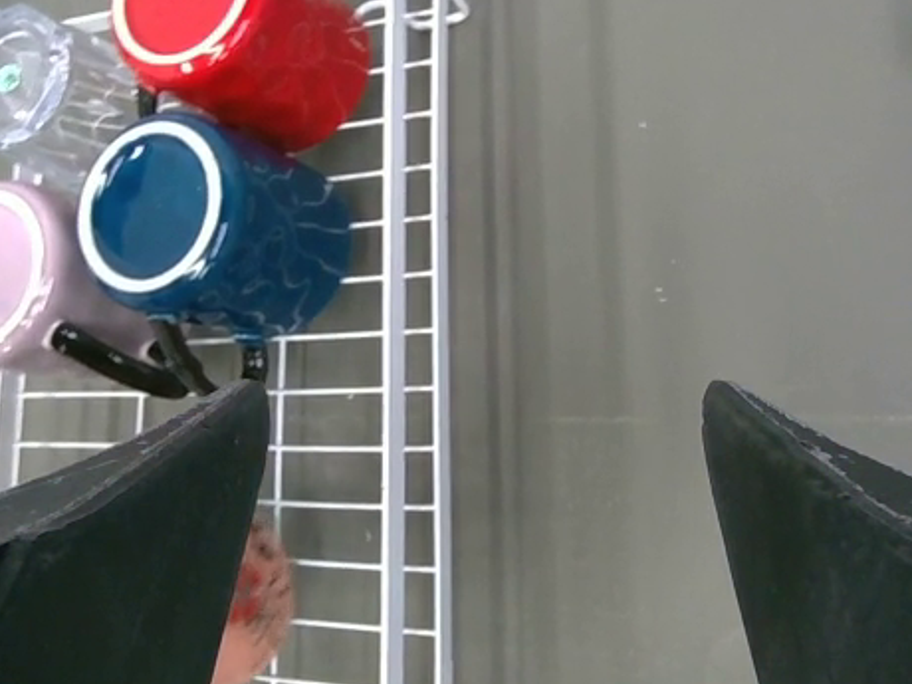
Hit the mauve-pink mug at <8, 294> from its left side, as seen in the image: would it move toward the picture's middle?
Options: yes | no
-> yes
Suppose a coordinate system puts the dark blue mug at <207, 227> at a higher x than the mauve-pink mug at <8, 294>. Toward which image side, right or left, does x increase?
Options: left | right
-> right
